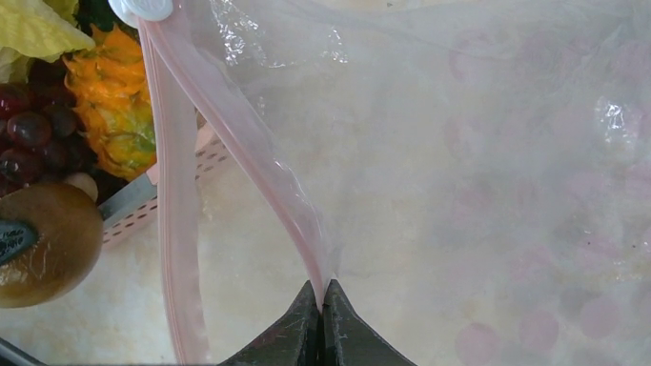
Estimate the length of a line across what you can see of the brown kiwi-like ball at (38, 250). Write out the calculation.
Real size ≈ 7.0 cm
Edge pixels: (30, 305), (50, 183)
Apparent size = √((50 − 30)² + (305 − 183)²) = 124 px
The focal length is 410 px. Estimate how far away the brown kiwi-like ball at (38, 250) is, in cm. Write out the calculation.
Depth = focal length × real size / apparent size = 410 × 7.0 / 124 = 23.1 cm
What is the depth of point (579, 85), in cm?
26.6
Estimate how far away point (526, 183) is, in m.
0.275
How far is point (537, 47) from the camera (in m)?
0.273
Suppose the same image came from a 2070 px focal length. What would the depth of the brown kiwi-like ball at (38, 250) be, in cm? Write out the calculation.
Depth = focal length × real size / apparent size = 2070 × 7.0 / 124 = 116.9 cm
